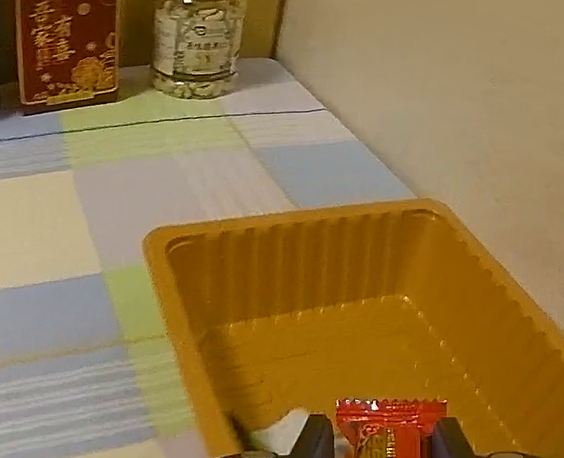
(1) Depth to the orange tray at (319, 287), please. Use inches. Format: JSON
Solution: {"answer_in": 16.2}
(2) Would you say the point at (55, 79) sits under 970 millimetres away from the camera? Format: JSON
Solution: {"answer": true}
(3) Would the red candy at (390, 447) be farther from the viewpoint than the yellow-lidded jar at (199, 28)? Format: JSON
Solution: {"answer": false}
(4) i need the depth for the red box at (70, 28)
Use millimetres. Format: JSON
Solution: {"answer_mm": 566}
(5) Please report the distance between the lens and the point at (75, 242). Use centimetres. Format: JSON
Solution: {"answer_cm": 45.1}
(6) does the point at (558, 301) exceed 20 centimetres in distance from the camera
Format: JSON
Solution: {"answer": true}
